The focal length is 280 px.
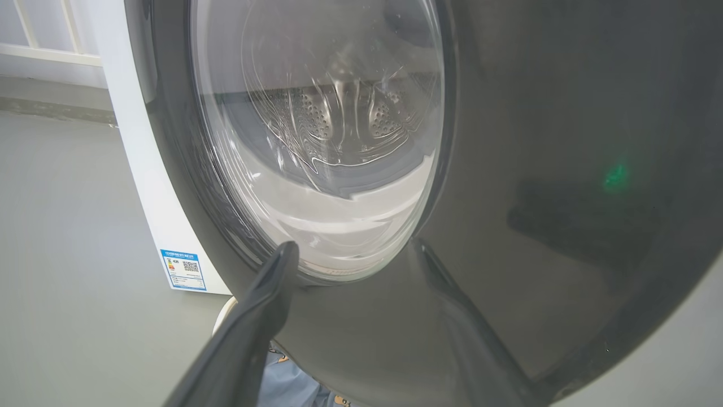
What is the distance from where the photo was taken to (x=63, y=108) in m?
1.03

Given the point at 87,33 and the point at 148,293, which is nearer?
the point at 148,293

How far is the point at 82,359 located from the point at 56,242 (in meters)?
0.34

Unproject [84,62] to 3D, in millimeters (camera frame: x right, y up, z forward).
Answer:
(-1054, 513, 1010)

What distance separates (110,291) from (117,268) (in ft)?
0.20

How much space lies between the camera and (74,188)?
76.1cm

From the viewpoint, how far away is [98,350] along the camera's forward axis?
446mm

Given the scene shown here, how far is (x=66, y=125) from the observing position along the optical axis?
3.376 ft

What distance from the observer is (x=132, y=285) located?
21.98 inches

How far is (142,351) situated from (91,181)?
2.052ft

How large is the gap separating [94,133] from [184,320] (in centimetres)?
97.6

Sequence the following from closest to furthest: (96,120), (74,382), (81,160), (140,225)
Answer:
(74,382)
(140,225)
(81,160)
(96,120)

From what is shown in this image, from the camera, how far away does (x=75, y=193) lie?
0.74m

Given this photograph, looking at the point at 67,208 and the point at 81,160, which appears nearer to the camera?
the point at 67,208

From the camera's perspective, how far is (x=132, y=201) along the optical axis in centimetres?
76.0

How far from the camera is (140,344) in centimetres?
47.0

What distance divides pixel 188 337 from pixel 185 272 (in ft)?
0.38

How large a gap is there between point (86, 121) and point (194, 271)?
3.510 feet

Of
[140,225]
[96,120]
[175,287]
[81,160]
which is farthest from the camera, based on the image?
[96,120]

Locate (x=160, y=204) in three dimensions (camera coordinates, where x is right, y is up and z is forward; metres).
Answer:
(-0.316, -0.013, 0.434)

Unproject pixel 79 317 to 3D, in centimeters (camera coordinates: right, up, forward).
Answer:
(-51.0, -21.9, 48.3)

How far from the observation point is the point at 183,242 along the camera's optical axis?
0.48 metres

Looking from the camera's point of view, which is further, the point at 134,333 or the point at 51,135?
the point at 51,135
